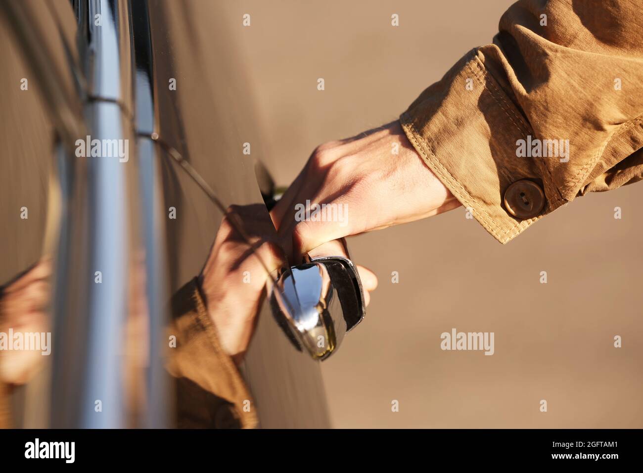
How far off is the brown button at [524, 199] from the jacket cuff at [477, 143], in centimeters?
roughly 4.1cm
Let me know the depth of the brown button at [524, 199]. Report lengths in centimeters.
roughly 51.0cm
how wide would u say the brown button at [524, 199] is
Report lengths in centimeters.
roughly 2.1cm
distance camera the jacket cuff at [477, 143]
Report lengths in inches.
roughly 19.6in
